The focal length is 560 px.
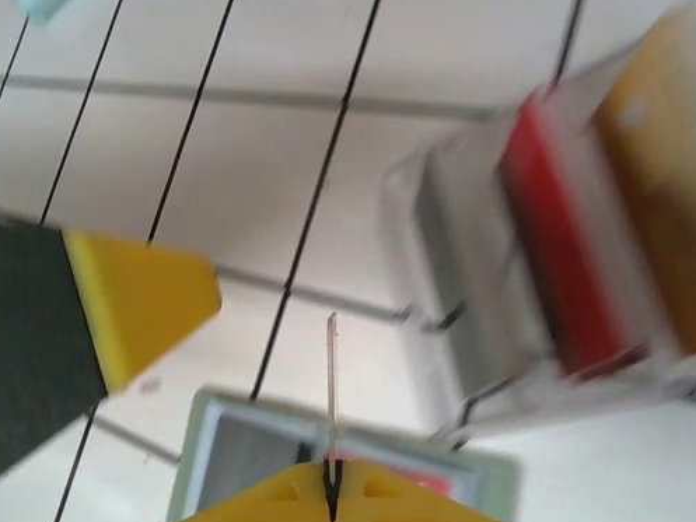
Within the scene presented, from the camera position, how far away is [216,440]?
0.27 m

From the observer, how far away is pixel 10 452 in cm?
10.2

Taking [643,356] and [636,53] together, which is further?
[636,53]

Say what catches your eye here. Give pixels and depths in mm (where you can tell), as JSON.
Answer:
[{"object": "box", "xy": [546, 272], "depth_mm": 194}, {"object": "card holder", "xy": [226, 445], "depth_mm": 263}, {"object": "thin pale card", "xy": [331, 384]}]

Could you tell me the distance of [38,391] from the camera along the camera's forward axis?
105mm

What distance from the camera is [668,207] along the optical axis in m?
0.16

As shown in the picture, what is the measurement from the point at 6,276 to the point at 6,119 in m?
0.37

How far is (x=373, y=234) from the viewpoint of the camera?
0.26 metres

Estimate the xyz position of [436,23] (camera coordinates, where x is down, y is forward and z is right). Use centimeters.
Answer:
(-11.7, 28.0, 4.3)

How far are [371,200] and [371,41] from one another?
88 mm

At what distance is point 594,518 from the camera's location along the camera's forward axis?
0.654ft

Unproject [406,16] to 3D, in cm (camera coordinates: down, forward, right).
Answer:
(-12.4, 28.8, 2.9)

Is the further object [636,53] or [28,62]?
[28,62]

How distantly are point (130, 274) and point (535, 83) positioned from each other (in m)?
0.20

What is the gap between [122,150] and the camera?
1.138ft

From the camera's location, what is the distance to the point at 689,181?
155mm

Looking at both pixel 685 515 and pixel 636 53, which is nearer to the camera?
pixel 636 53

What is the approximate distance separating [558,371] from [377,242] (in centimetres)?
9.7
